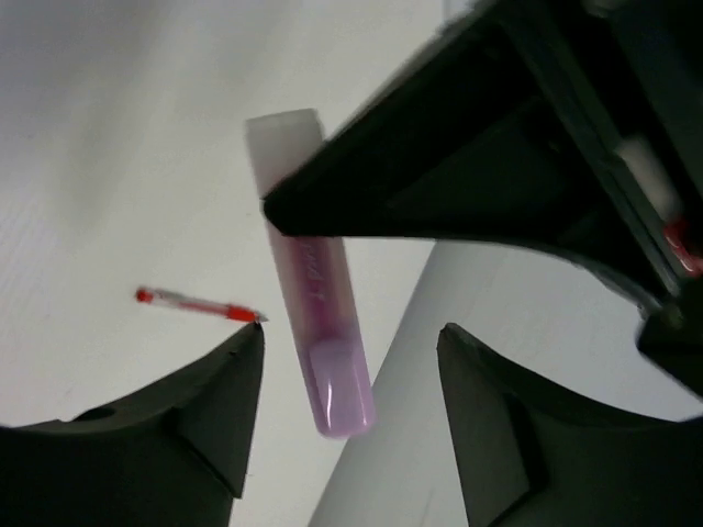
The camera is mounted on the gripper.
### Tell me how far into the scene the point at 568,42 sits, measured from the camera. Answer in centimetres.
9.7 cm

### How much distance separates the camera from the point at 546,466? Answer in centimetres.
6.7 cm

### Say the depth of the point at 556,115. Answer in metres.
0.103 m

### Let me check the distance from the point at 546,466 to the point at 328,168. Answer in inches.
3.4 in

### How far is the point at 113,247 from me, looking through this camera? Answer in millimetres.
266 mm

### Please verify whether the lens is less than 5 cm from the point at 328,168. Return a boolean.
false

